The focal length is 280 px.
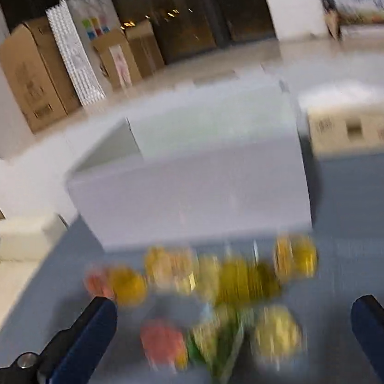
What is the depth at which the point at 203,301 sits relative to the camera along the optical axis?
0.262 metres

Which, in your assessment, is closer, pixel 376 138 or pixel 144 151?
pixel 376 138

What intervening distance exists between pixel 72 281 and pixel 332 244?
1.098 ft

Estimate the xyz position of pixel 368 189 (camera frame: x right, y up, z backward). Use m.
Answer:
(0.217, 0.007, -0.302)

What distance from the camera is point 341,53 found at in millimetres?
439

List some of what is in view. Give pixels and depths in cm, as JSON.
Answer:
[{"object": "blurred snacks", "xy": [211, 291], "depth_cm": 25.1}]

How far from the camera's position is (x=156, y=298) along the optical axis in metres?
0.287

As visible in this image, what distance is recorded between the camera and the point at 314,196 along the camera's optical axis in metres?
0.329

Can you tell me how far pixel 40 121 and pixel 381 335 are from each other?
1130 mm

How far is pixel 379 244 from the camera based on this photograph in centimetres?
23.4

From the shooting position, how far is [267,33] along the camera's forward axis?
0.916m

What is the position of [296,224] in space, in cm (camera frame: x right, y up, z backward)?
(11.2, -3.5, -28.9)

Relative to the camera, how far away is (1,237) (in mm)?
994

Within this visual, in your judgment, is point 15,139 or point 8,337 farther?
point 15,139

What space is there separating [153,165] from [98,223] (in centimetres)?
13.0

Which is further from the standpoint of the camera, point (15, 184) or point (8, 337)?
point (15, 184)

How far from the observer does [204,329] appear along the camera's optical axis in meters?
0.203

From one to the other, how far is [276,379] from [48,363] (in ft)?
0.581
